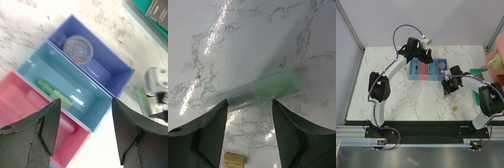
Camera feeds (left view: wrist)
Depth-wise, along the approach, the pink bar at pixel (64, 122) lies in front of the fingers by 3 centimetres.
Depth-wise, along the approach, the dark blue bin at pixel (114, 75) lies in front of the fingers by 15 centimetres.
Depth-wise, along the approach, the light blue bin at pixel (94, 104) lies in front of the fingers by 9 centimetres.
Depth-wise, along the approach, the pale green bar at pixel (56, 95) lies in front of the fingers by 8 centimetres.
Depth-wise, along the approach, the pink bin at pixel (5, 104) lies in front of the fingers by 6 centimetres.
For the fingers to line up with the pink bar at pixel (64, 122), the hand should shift 4 centimetres to the left.
